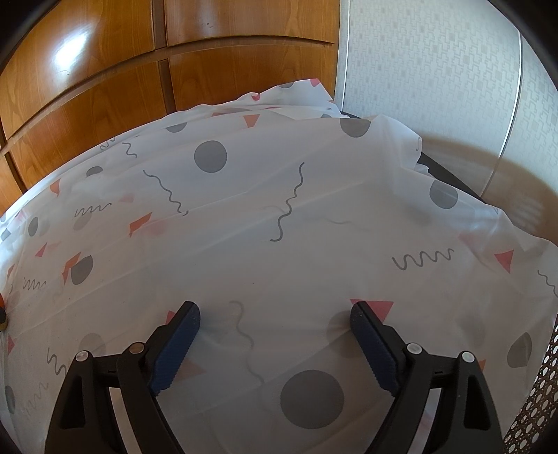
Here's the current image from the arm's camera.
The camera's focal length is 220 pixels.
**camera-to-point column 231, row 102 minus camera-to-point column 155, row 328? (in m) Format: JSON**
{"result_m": 0.215}

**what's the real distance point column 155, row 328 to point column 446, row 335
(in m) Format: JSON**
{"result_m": 0.183}

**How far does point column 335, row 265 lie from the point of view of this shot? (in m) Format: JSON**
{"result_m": 0.136}

